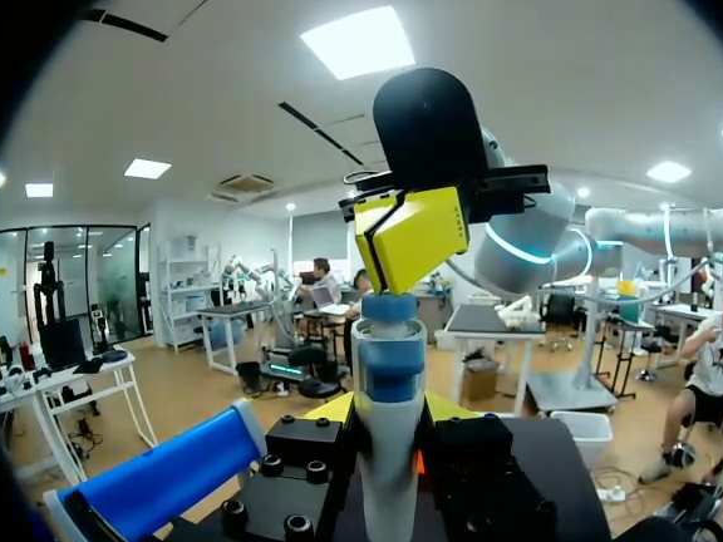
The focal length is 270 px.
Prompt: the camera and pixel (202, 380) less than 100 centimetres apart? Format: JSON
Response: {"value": false}

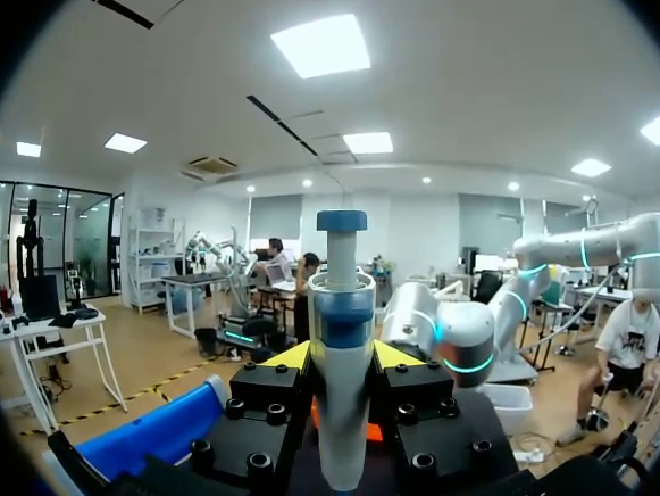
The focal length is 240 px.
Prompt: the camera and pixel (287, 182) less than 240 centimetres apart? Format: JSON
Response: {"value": false}

